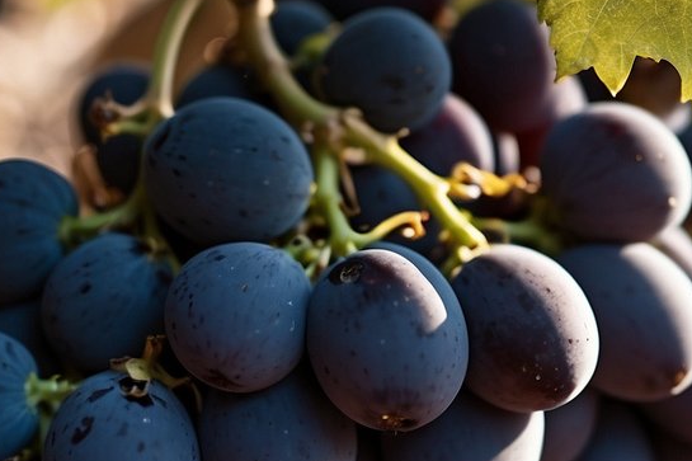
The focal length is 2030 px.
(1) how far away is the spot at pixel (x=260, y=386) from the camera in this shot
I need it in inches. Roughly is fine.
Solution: That's 9 in.
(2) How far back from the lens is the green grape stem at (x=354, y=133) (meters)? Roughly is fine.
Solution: Its depth is about 0.26 m.
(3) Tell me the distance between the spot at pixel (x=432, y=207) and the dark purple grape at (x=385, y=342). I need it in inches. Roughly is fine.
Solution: About 1 in, straight-line.
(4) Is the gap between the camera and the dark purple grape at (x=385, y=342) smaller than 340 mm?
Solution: Yes
